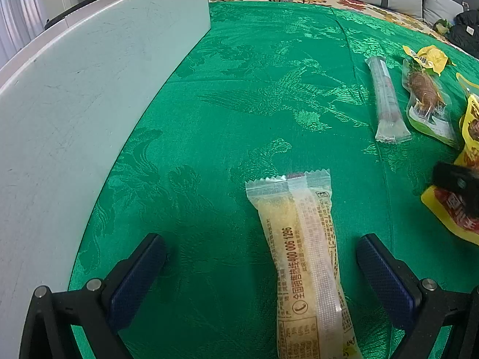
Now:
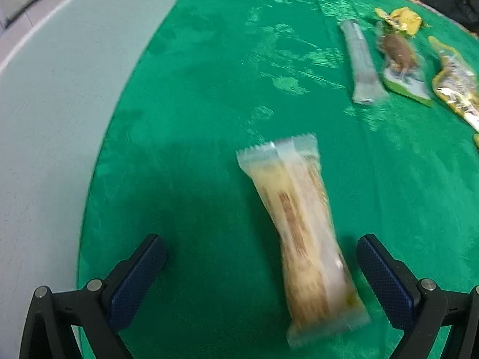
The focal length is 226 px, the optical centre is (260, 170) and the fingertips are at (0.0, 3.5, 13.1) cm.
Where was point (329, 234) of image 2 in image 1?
[332, 276]
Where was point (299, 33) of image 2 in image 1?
[326, 69]
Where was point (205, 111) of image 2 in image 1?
[222, 138]
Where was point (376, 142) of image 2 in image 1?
[394, 183]
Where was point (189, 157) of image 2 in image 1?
[199, 182]
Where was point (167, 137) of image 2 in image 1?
[181, 158]
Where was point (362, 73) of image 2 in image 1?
[385, 111]
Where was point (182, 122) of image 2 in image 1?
[198, 146]
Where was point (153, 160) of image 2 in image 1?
[164, 180]
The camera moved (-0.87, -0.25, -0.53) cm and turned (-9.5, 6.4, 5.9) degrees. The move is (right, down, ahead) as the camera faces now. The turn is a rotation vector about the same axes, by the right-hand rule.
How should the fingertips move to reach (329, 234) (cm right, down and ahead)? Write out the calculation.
Same point in image 1: (332, 276)
Lens distortion: too large to triangulate
Depth ~ 10.5 cm
Right of the camera ~ 3.4 cm
Down from the camera ~ 3.2 cm
From the fingertips = (right, down, depth) - fingertips = (3.4, 3.2, 10.5) - (0.0, 3.5, 13.1) = (3.4, -0.3, -2.6) cm
Between the fingers? maybe
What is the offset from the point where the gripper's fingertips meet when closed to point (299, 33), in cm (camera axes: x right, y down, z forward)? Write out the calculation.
Same point in image 1: (326, 69)
Lens distortion: too large to triangulate
Depth ~ 21.2 cm
Right of the camera ~ 4.3 cm
Down from the camera ~ -14.9 cm
From the fingertips = (right, down, depth) - fingertips = (4.3, -14.9, 21.2) - (0.0, 3.5, 13.1) = (4.3, -18.4, 8.1) cm
Between the fingers? no
